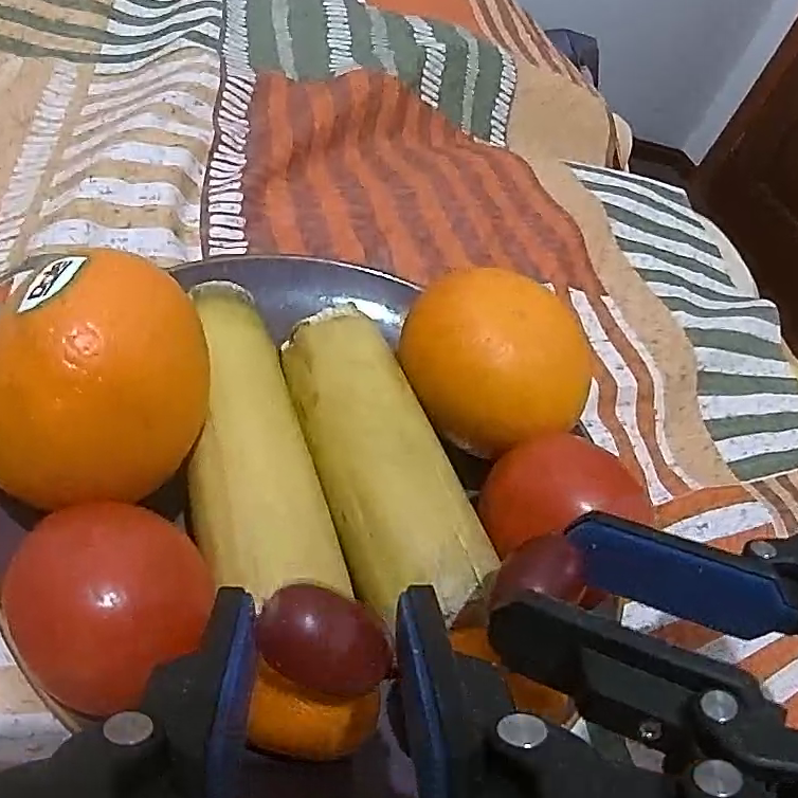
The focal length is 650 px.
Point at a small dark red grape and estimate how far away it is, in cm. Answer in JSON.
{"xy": [322, 639], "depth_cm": 11.1}
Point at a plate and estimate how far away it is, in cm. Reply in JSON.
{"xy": [363, 793], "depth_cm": 13.6}
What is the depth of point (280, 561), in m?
0.144
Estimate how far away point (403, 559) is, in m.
0.153
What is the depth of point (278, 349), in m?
0.211
